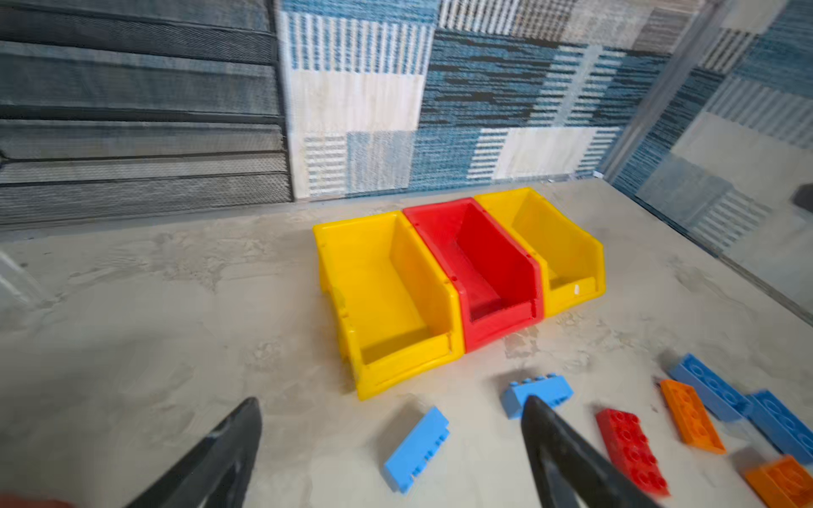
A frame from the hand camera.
At a 2 in opening, is the blue brick at pixel (410, 457) too wide for the gripper fingers?
A. Yes B. No
B
Horizontally in the image, is the blue brick at pixel (410, 457) on the left or the right of the orange brick at pixel (690, 415)?
A. left B. right
A
